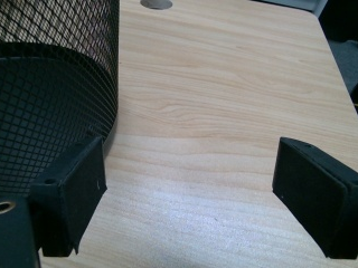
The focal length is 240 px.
(1) If I'm looking through this camera, how far away is the point at x=39, y=216 (cm)? Round it. Answer in a sentence.
Solution: The distance between the lens and the point at x=39, y=216 is 6 centimetres.
(2) Check whether the distance from the camera to the point at x=339, y=192 is below 3.2 centimetres. Return a boolean.
Solution: false
(3) What's the depth of the point at x=251, y=184 in this frame (cm)? Round it. Answer in a sentence.
Solution: The point at x=251, y=184 lies at roughly 17 centimetres from the camera.
(4) What's the z-distance of the point at x=309, y=115 from the camera (cm)? Round it. Answer in a sentence.
Solution: From where the picture was taken, the point at x=309, y=115 is about 23 centimetres away.
(5) In the actual world, the point at x=309, y=115 is how far from the point at x=339, y=192 (cm)? Round it. Answer in a sentence.
Solution: From the point at x=309, y=115 to the point at x=339, y=192 it is 18 centimetres.
(6) From the camera's point of view, is the point at x=347, y=136 more than 10 centimetres away? Return a boolean.
Solution: true
(7) Estimate the distance between the camera and the point at x=189, y=148. Use cm. Round it. Answer in a sentence.
Solution: In camera coordinates, the point at x=189, y=148 has a depth of 19 centimetres.
(8) Are the camera and the point at x=108, y=84 more than 26 centimetres apart? Return a boolean.
Solution: false
